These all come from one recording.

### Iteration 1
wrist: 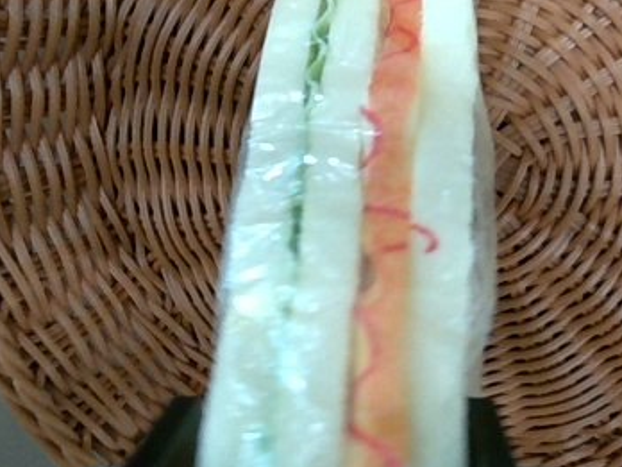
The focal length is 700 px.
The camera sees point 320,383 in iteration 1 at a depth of 123 mm.
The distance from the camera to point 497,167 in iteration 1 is 203 mm.

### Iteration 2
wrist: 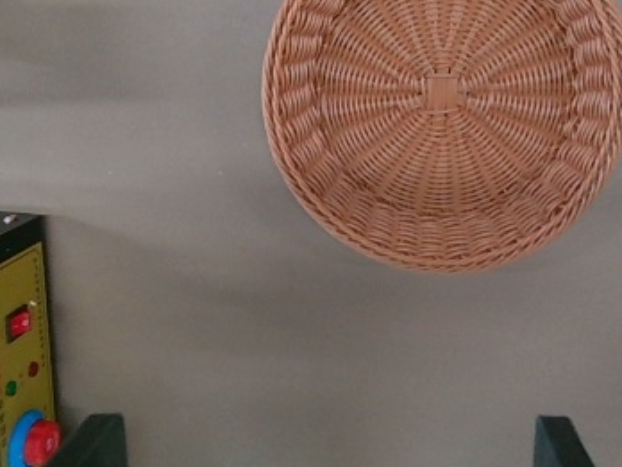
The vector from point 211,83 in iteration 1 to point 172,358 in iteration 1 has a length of 94 mm.
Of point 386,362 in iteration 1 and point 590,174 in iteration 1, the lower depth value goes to point 386,362 in iteration 1.
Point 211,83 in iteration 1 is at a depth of 212 mm.
